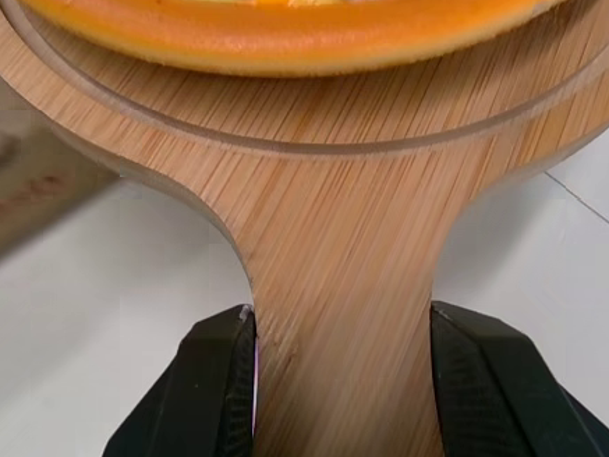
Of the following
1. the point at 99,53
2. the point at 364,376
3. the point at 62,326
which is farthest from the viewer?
the point at 62,326

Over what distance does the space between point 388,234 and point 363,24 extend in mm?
38

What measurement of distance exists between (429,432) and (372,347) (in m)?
0.017

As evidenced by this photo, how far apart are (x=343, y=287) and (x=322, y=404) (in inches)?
0.83

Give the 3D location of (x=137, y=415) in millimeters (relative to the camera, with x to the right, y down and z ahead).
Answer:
(-21, 23, 66)

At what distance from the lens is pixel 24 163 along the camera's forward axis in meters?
0.177

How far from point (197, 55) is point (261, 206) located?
0.098ft

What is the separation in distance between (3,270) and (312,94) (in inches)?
5.67

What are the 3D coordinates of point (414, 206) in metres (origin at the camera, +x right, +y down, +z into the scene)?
(0.021, -0.004, 0.105)

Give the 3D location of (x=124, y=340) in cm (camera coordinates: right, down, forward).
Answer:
(-6.3, 3.9, 18.8)

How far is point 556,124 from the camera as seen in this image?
11.3 centimetres

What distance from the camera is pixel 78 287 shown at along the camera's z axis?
0.195 meters

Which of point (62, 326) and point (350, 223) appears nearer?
point (350, 223)

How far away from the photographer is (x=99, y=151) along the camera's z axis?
113mm

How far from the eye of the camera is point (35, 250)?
0.201 meters

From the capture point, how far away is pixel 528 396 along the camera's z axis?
2.56 inches

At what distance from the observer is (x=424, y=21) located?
97 millimetres

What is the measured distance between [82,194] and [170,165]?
0.380ft

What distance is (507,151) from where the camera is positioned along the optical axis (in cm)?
10.9

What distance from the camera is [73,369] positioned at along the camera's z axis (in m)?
0.181

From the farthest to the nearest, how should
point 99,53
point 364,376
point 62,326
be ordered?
point 62,326 → point 99,53 → point 364,376

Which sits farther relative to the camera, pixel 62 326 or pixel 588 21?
pixel 62 326
